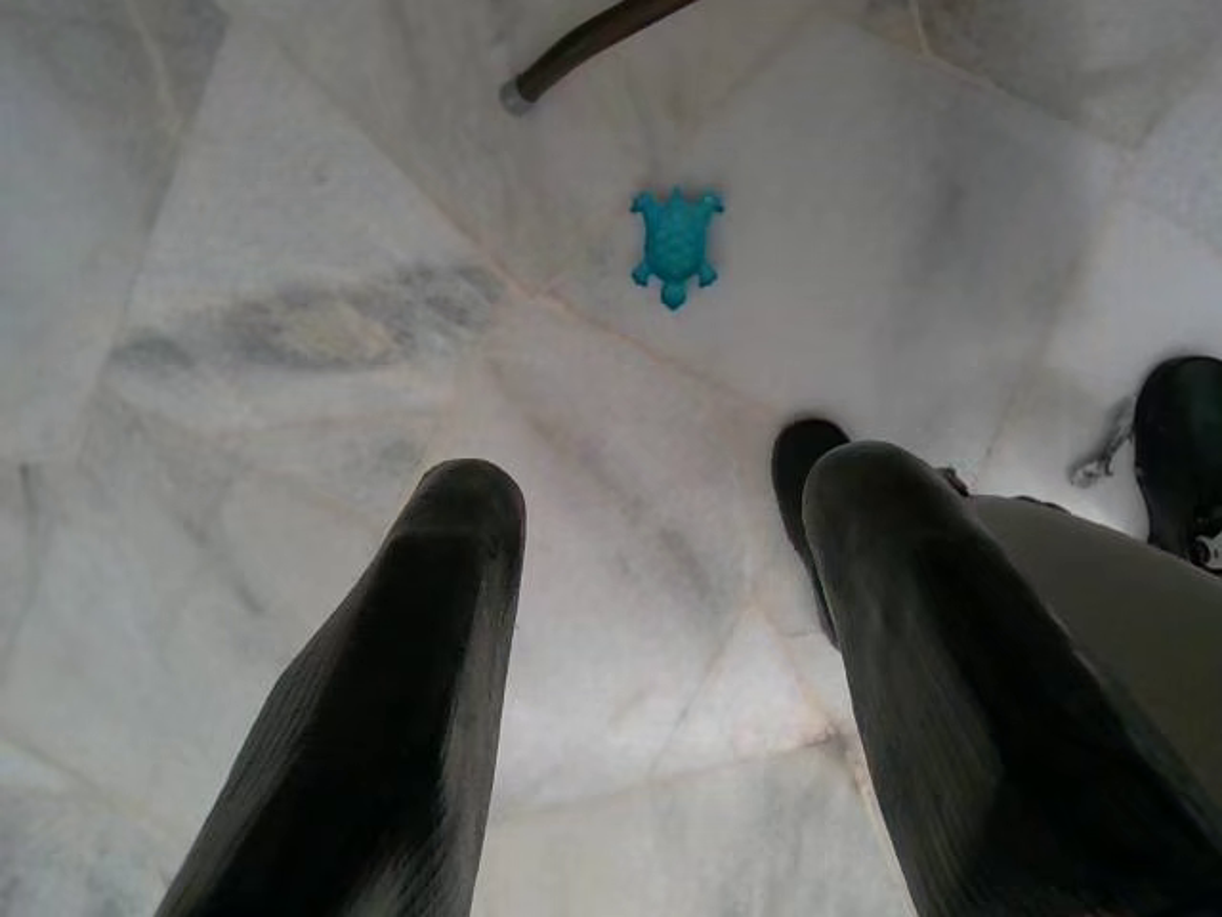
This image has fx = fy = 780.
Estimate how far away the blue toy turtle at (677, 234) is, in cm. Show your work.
Actual size: about 9.2 cm
Endpoints: (677, 188), (677, 308)
Size in pixels = 308 - 188 = 120 px
Distance = focal length * actual size / size in pixels = 780 * 9.2 / 120 = 59.8 cm
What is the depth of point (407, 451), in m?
0.673
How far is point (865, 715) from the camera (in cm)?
9.0
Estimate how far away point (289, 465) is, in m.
0.694
